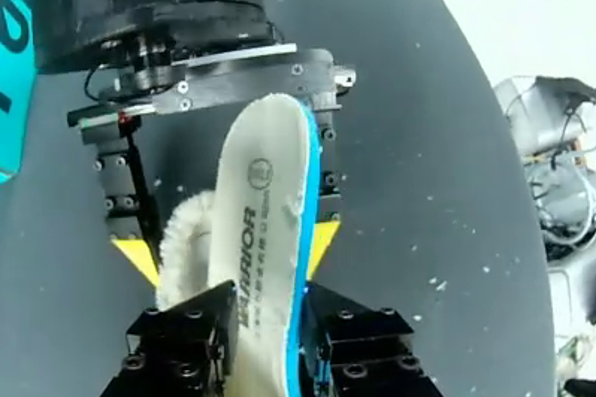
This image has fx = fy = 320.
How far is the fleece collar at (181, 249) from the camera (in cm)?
15.4
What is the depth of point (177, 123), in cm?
21.1
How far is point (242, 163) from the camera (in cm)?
13.2
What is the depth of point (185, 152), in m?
0.205
